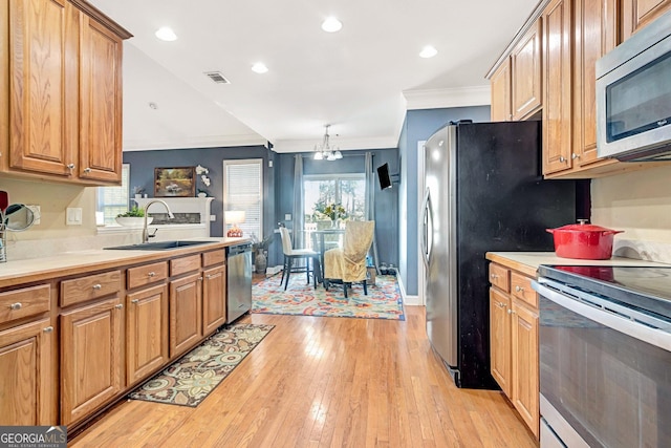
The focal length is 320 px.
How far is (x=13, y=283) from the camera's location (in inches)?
51.3

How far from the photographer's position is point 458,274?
7.09ft

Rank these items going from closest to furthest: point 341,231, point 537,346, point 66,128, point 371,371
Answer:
1. point 537,346
2. point 66,128
3. point 371,371
4. point 341,231

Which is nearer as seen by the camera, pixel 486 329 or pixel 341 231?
pixel 486 329

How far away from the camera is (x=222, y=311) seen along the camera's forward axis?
10.3 ft

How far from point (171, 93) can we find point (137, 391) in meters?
4.80

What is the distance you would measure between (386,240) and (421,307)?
2716 mm

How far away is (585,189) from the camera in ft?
7.01

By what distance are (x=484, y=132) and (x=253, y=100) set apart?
3250mm

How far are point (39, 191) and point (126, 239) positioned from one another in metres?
0.82

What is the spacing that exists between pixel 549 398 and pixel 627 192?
1.25 metres

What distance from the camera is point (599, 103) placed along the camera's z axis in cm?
137

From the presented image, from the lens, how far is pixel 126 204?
6973 millimetres

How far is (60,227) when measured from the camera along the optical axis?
2.17m

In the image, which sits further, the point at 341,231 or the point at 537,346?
the point at 341,231

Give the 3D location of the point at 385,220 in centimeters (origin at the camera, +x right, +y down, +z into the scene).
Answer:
(102, -6, 666)

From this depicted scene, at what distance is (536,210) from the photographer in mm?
2078

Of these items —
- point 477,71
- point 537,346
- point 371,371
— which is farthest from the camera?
point 477,71

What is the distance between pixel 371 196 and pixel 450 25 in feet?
13.5

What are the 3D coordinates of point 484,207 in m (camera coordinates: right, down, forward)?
(0.98, -0.11, 2.13)

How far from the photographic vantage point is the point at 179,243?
326 centimetres

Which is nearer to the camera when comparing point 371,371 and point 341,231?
point 371,371

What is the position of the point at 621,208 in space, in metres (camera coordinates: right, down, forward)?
(1.63, -0.09, 1.85)
